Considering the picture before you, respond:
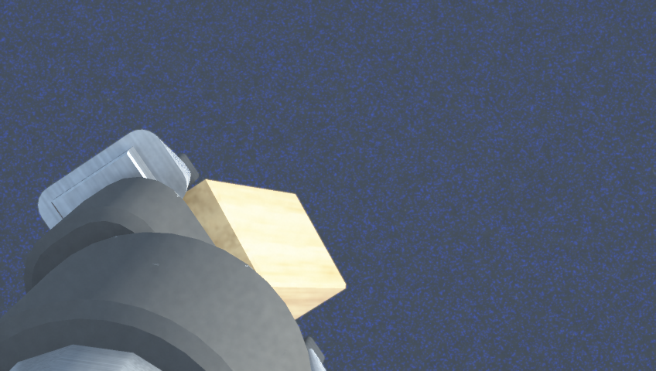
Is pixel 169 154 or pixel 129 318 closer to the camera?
pixel 129 318

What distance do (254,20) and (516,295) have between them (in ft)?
1.615

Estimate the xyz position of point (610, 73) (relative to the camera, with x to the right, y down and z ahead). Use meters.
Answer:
(0.330, -0.131, 2.142)

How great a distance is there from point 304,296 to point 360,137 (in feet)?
5.136

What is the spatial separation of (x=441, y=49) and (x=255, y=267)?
1.704 m

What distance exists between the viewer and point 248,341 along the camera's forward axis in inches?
14.54

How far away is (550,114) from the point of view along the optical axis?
210.3cm

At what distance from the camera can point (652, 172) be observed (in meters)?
2.049

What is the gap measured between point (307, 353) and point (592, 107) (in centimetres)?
173.8

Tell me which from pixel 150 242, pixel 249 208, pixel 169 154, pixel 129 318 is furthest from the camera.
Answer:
pixel 249 208

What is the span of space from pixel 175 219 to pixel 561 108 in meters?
1.713

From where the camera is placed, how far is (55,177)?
6.706 ft

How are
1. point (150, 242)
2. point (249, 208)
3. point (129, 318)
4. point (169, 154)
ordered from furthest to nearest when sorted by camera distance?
point (249, 208) > point (169, 154) > point (150, 242) > point (129, 318)

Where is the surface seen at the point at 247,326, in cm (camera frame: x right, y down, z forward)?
(-1.6, 2.9, 37.4)

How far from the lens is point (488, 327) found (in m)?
1.920

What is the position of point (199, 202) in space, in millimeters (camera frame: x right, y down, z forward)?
(-34, 5, 483)

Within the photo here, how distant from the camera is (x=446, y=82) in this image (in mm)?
2133

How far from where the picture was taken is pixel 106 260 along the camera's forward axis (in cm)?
38.3

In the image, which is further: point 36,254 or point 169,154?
point 169,154

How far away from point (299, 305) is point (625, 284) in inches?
57.70

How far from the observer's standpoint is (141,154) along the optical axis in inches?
17.55

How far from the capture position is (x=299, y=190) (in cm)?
203.3

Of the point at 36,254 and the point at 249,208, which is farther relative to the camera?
the point at 249,208
